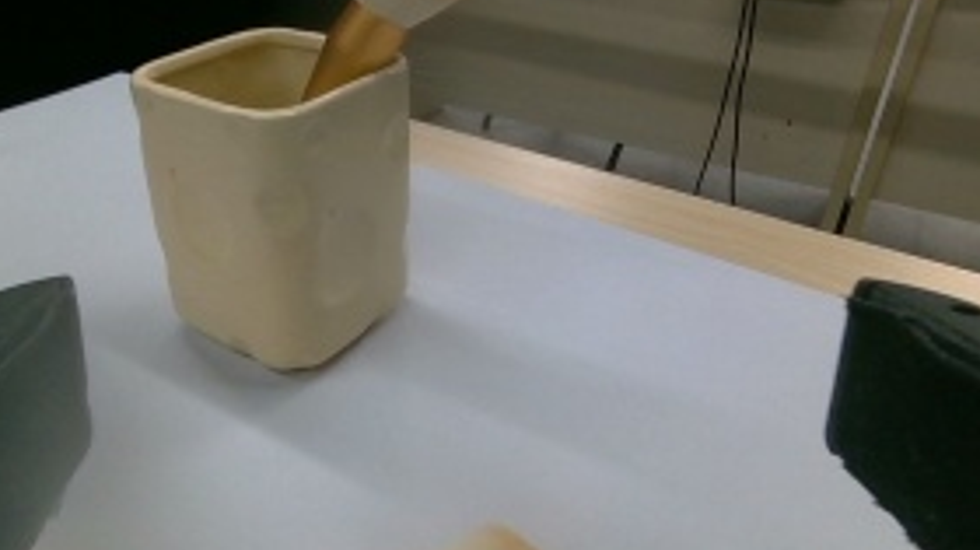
What does the cup at column 278, row 173 measure across, in millimeters? Reply in plain English.
95 millimetres wide.
Please estimate the real-world length of the cup at column 278, row 173, taking its longest visible dimension. I need it in millimeters. Reply in plain English.
close to 136 millimetres
I want to know how far the cup at column 278, row 173 is from the camera. I need it in millimeters. Reply in plain English.
I'd say 242 millimetres.
